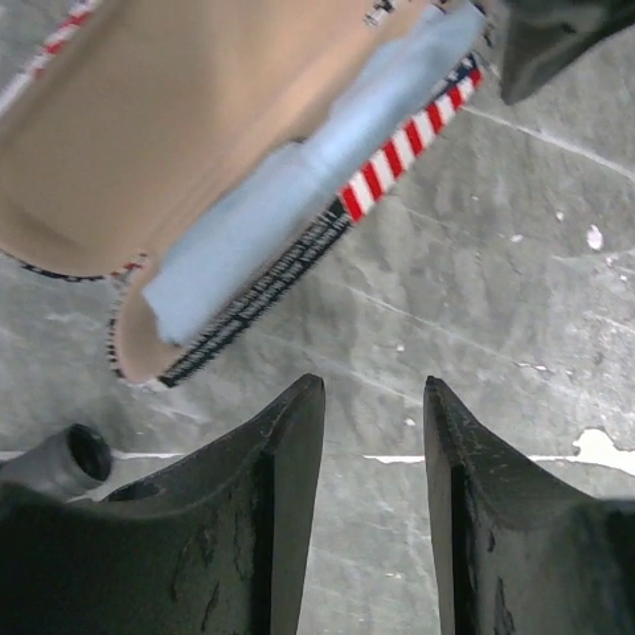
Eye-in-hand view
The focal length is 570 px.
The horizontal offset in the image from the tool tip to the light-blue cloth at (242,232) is 4.2 cm left.
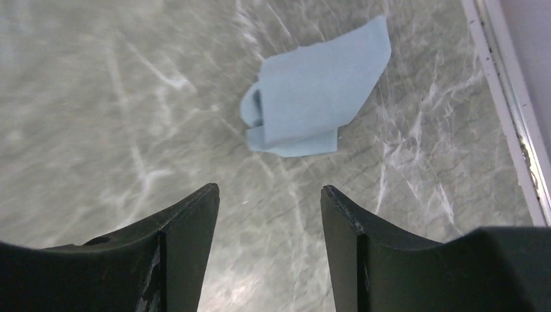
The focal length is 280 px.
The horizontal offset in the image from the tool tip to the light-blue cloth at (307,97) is 2.2 cm right.
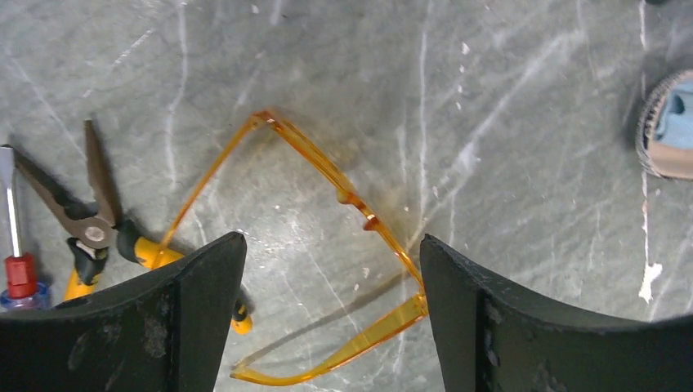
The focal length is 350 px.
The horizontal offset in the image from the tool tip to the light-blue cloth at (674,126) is 19.3 cm right.
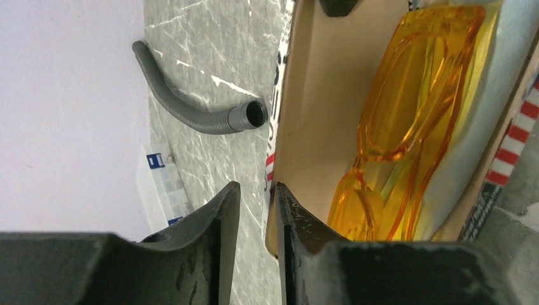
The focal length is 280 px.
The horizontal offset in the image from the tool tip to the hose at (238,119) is 2.2 cm left.
